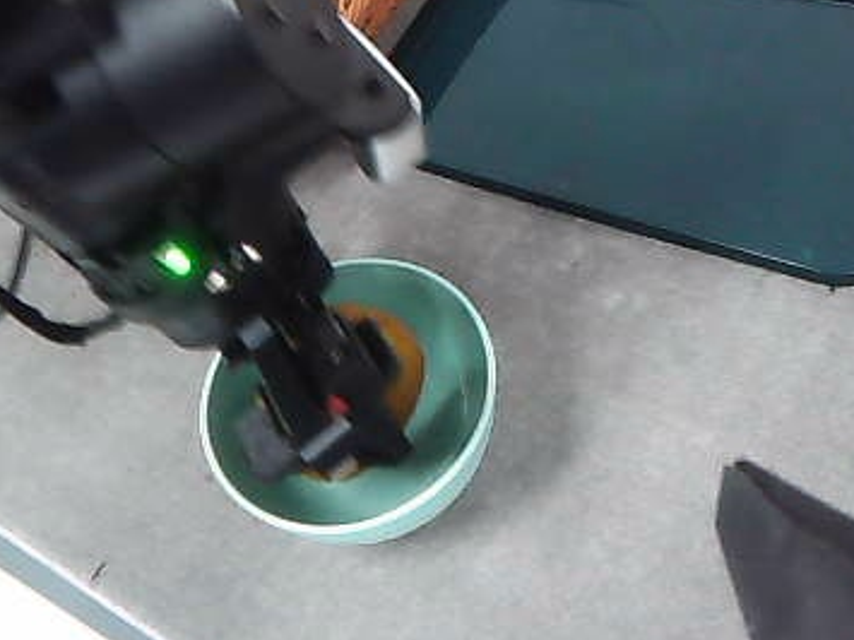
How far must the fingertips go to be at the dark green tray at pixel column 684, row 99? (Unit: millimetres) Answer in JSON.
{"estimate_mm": 441}
